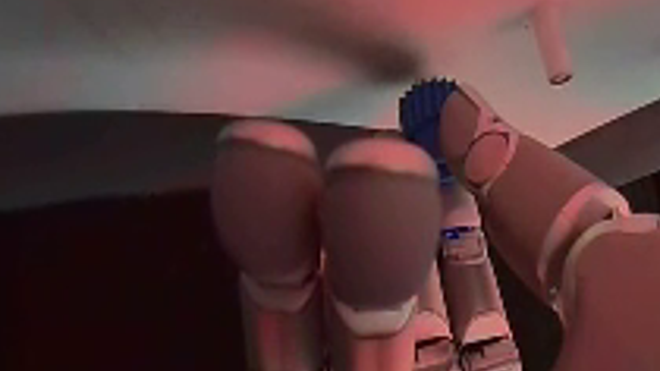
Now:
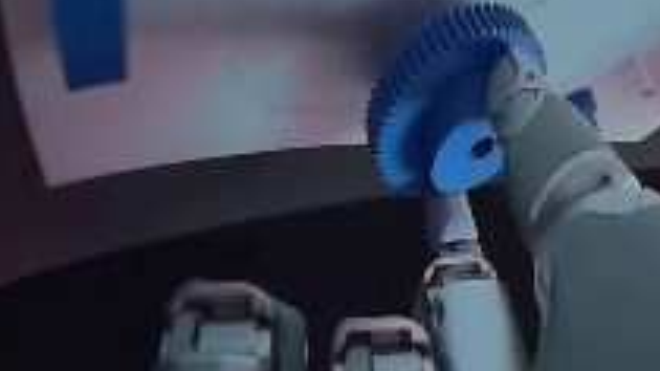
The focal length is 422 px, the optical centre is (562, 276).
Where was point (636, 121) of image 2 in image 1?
[542, 116]
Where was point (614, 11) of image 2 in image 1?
out of view
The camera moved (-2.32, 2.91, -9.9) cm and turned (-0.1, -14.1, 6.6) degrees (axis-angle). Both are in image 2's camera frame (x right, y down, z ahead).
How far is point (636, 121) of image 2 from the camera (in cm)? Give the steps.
Match in image 1: (542, 116)
Lens distortion: too large to triangulate
Depth by eye ≈ 31.3 cm
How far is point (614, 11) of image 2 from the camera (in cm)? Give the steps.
Match in image 1: out of view, so can't triangulate
Depth by eye ≈ 16.2 cm
